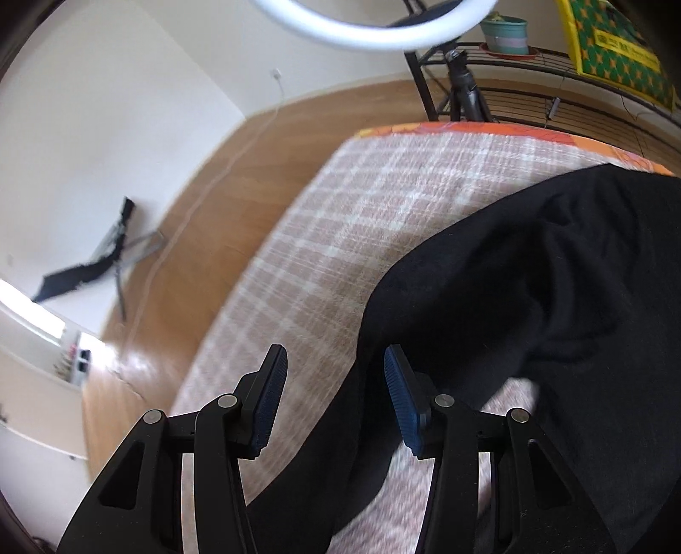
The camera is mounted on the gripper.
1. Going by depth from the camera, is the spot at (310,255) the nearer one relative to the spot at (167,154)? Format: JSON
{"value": true}
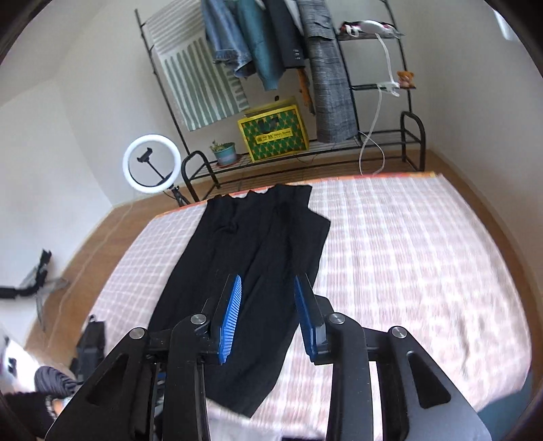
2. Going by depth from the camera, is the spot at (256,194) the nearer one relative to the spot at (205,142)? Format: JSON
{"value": true}
